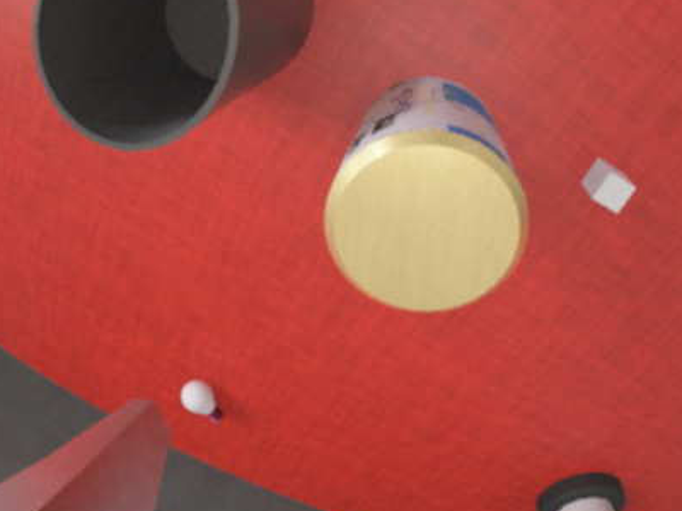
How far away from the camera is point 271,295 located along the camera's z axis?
33.8 centimetres

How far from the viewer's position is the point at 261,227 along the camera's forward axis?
312 millimetres

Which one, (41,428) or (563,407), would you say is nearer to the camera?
(563,407)

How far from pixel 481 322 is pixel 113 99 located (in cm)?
25.6

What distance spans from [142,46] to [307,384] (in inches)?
10.23

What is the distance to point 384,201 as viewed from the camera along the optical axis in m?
0.171

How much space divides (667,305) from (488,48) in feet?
0.707

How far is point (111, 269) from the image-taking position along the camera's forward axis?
13.79 inches

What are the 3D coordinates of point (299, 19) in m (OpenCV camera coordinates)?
(-0.023, -0.108, 0.217)

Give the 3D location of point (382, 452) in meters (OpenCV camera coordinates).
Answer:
(0.031, 0.167, 0.407)

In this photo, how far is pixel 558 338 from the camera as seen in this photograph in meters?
0.322

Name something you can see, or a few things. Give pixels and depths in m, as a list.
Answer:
- bulb (202, 401): 0.375 m
- can (427, 201): 0.169 m
- block (607, 186): 0.238 m
- mug (162, 14): 0.247 m

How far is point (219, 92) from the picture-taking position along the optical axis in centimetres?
15.9

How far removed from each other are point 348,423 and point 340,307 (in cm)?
11.7

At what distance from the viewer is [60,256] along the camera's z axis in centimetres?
35.3

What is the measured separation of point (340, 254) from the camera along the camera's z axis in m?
0.184
